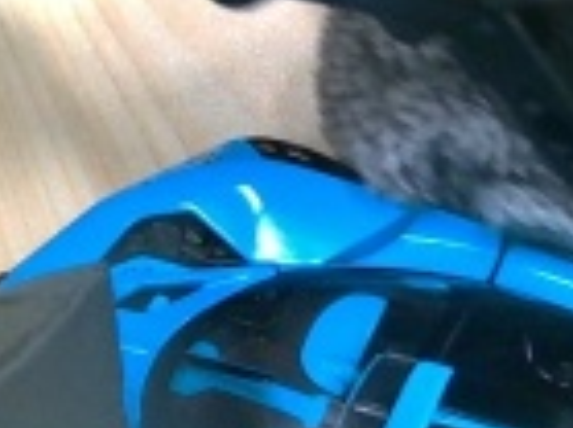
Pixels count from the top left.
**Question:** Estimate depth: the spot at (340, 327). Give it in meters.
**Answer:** 0.10 meters.

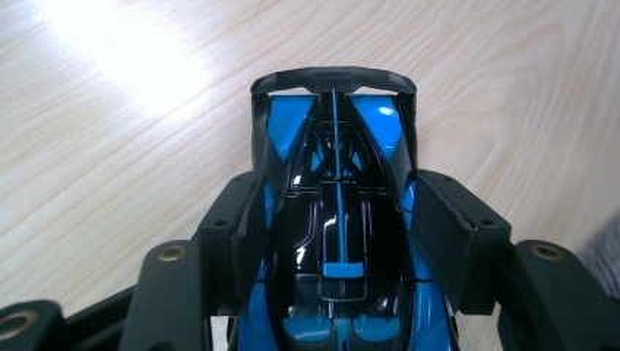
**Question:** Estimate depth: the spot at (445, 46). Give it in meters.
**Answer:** 0.20 meters.

